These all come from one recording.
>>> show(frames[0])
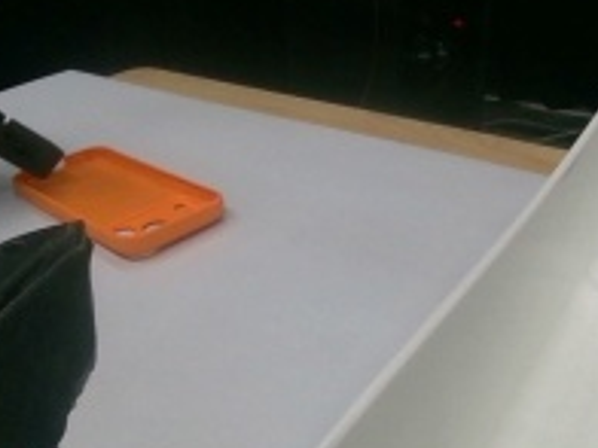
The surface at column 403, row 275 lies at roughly 13.8 in from the camera.
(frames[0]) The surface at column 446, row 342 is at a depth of 6.6 in.
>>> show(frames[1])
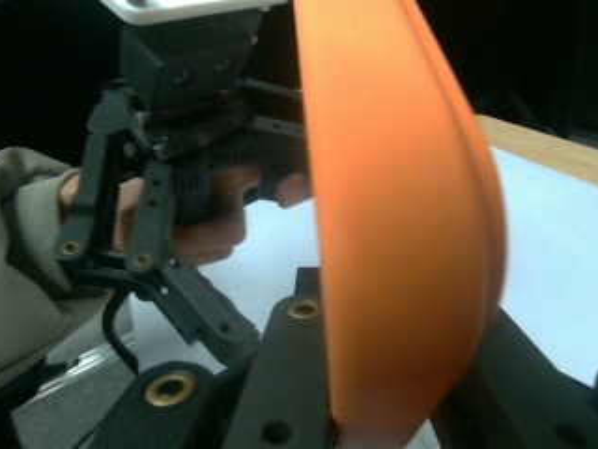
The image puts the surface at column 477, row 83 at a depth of 56.7 in.
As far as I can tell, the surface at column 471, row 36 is 53.3 in from the camera.
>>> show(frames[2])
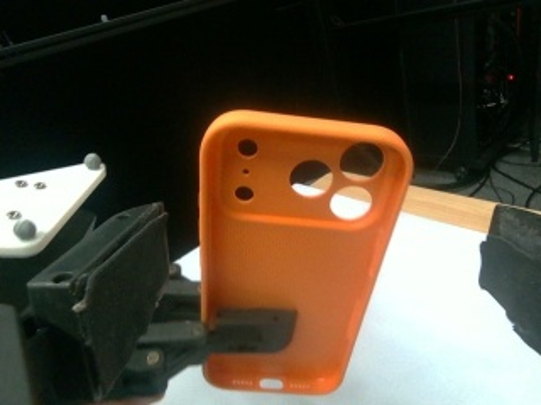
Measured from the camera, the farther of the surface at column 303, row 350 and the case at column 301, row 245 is the surface at column 303, row 350.
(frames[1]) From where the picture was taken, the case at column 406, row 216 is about 1.7 in away.
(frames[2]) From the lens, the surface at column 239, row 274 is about 6.5 in away.
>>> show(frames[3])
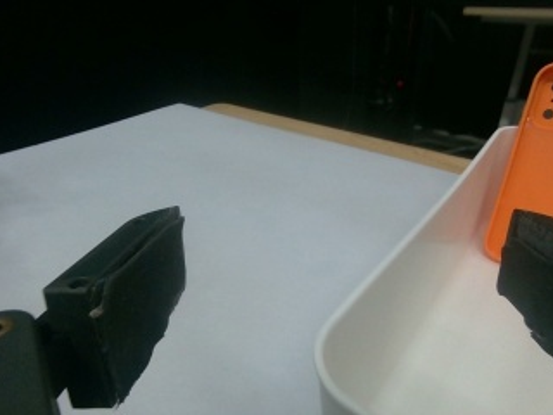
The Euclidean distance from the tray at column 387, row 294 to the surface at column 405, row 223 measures 7.8 in.
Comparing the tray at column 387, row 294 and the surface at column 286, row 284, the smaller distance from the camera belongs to the tray at column 387, row 294.
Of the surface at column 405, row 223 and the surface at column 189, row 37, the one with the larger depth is the surface at column 189, row 37.
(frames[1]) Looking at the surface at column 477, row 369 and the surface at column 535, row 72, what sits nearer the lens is the surface at column 477, row 369.
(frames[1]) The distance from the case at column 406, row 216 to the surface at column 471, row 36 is 62.0 in.
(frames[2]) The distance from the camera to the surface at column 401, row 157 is 5.1 in.
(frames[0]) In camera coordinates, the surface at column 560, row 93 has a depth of 82.3 in.
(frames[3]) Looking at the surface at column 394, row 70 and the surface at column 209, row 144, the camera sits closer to the surface at column 209, row 144.
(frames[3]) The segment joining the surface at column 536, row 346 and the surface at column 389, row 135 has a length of 71.6 in.
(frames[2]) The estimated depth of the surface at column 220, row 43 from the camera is 46.4 in.
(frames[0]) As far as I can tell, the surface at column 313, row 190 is 17.3 in from the camera.
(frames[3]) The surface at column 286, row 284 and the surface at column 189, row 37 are 52.7 in apart.
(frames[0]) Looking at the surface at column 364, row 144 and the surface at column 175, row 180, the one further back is the surface at column 364, row 144.
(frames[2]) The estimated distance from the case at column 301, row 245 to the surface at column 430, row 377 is 8.8 in.
